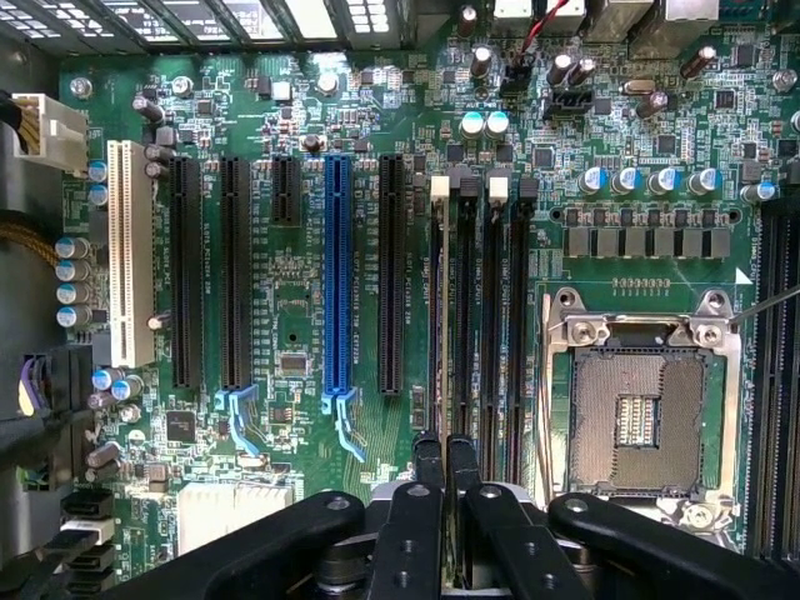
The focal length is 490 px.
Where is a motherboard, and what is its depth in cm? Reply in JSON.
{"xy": [351, 253], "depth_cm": 19.3}
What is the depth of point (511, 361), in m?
0.19
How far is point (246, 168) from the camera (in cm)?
19.2
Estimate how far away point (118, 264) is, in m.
0.18
